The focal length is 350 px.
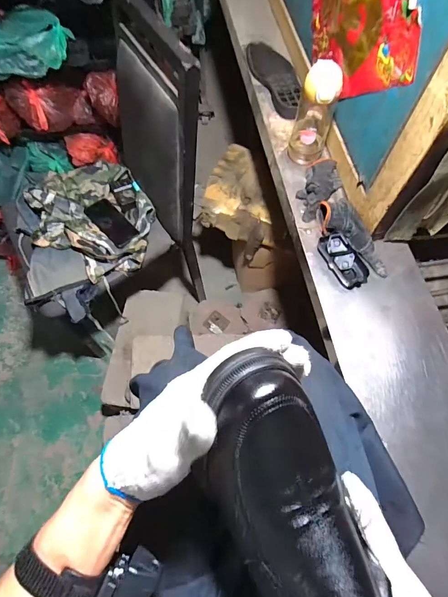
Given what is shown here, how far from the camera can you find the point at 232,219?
1.083 m

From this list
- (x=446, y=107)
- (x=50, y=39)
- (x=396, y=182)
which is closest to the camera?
(x=446, y=107)

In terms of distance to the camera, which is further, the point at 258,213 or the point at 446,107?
the point at 258,213

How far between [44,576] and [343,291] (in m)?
0.581

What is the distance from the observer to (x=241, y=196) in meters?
1.089

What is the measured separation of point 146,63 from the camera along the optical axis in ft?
2.469

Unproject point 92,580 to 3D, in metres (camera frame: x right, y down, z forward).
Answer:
(-0.103, 0.222, 0.271)

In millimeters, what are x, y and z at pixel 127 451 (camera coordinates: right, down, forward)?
(-76, 119, 270)

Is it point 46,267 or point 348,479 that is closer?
point 348,479

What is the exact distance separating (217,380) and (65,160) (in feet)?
4.892

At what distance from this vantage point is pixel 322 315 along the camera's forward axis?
2.130 feet

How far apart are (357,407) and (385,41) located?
55.9 centimetres

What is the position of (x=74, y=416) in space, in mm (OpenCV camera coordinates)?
(-527, 414, 1213)

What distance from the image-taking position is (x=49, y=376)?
1.245 m

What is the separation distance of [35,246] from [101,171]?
29.4 cm

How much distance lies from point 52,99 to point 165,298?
0.816m

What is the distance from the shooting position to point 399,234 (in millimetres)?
675

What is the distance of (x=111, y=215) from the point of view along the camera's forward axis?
1.552 metres

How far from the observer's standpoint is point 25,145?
1.373 metres

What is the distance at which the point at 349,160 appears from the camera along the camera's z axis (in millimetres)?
712

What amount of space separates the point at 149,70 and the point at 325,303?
0.611 m

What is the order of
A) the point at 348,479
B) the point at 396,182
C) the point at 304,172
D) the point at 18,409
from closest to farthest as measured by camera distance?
the point at 348,479 < the point at 396,182 < the point at 304,172 < the point at 18,409

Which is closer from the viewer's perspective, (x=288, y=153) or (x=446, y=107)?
(x=446, y=107)
